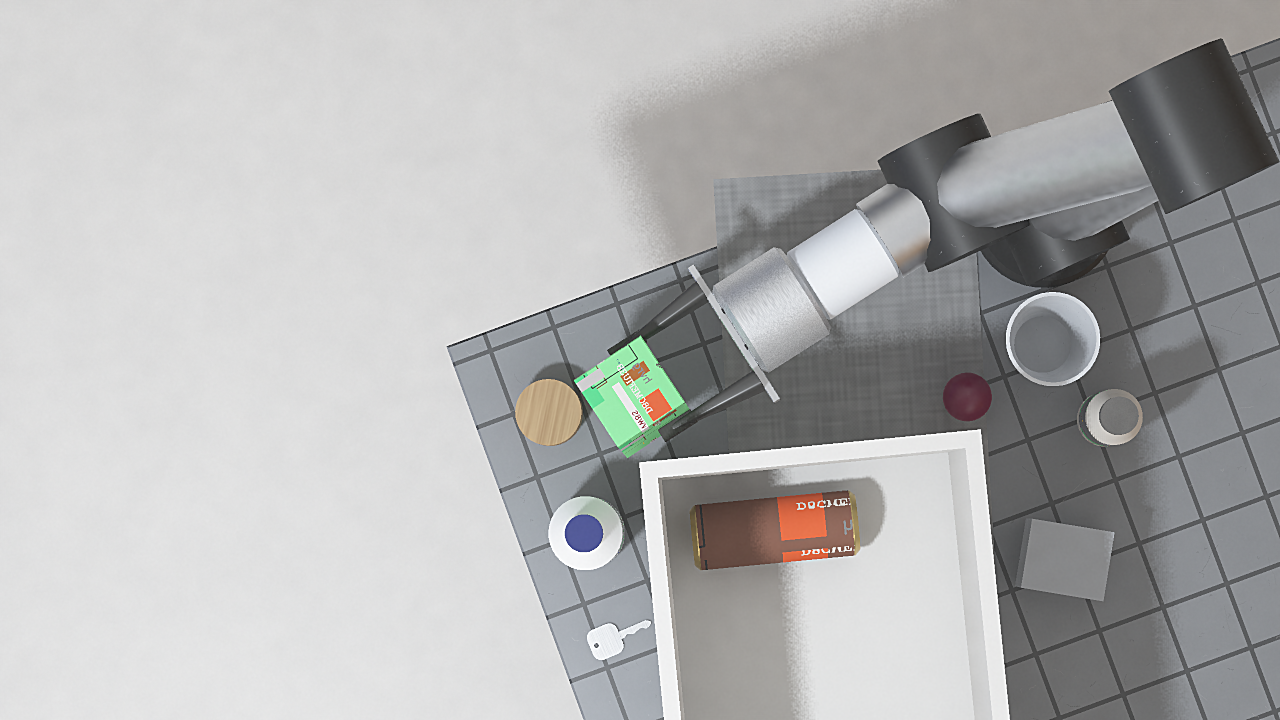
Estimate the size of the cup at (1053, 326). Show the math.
Physical span ≈ 7.7 cm
Endpoints: (1053, 292), (1053, 385)
Apparent span = 385 − 292 = 93 px
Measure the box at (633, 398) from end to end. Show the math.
Physical span ≈ 7.6 cm
Endpoints: (607, 358), (659, 436)
Apparent span = √((659 − 607)² + (436 − 358)²) = 94 px
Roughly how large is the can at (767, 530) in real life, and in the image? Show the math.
Physical span ≈ 13.3 cm
Endpoints: (692, 538), (857, 522)
Apparent span = √((857 − 692)² + (538 − 522)²) = 166 px
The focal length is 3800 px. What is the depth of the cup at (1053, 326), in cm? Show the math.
Depth = focal length × physical span / apparent span = 3800 × 7.7 / 93 = 314.6 cm
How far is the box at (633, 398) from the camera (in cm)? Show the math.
Depth = focal length × physical span / apparent span = 3800 × 7.6 / 94 = 307.2 cm
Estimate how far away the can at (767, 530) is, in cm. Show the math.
Depth = focal length × physical span / apparent span = 3800 × 13.3 / 166 = 304.5 cm
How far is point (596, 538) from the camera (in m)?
2.97
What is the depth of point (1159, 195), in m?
2.70
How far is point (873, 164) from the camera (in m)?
3.71
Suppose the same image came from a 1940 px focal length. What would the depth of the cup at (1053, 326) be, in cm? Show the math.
Depth = focal length × physical span / apparent span = 1940 × 7.7 / 93 = 160.6 cm
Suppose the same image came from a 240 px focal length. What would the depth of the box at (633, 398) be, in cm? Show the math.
Depth = focal length × physical span / apparent span = 240 × 7.6 / 94 = 19.4 cm
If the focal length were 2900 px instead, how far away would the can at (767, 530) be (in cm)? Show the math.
Depth = focal length × physical span / apparent span = 2900 × 13.3 / 166 = 232.3 cm
